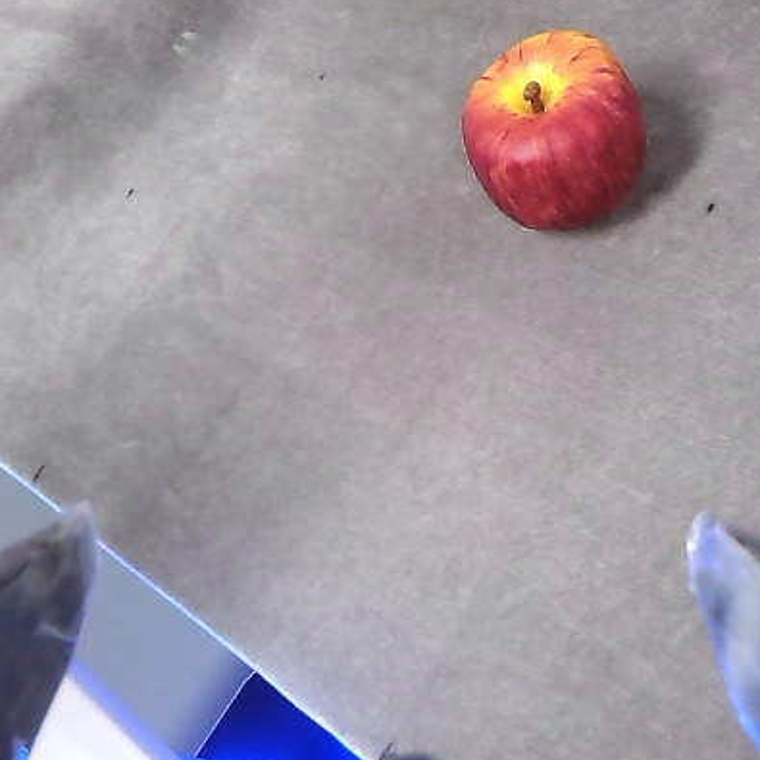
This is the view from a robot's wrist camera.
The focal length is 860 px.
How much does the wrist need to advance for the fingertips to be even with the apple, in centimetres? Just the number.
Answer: 21.4
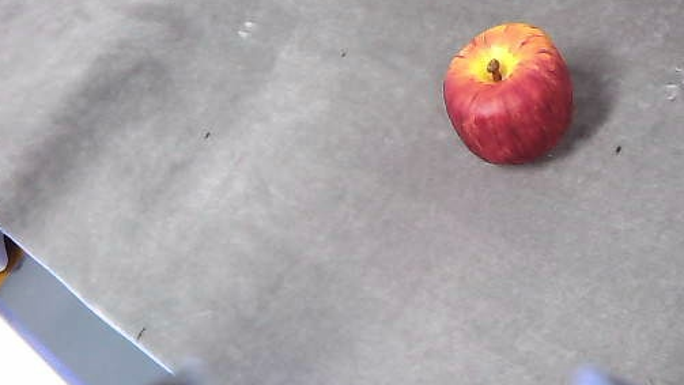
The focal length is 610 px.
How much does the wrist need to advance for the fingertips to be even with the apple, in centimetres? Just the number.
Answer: 21.5
